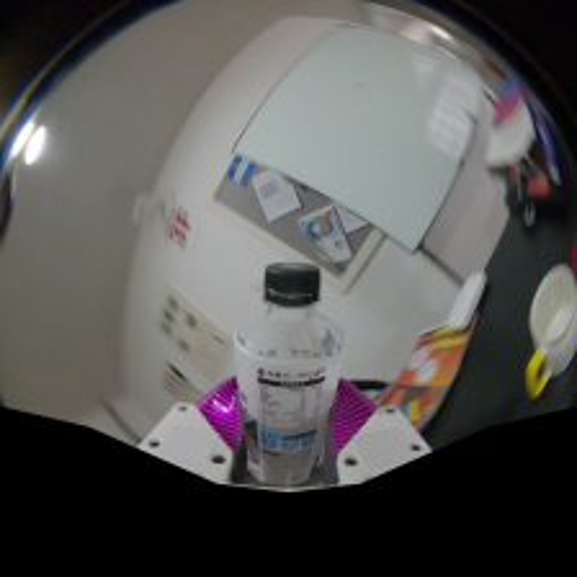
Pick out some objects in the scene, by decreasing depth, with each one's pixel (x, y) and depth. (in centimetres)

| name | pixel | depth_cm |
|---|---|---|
| wall switch panel | [199, 338] | 166.7 |
| gray bulletin board | [238, 199] | 128.9 |
| white paper | [276, 197] | 120.9 |
| white paper | [323, 227] | 116.8 |
| white paper | [351, 222] | 111.1 |

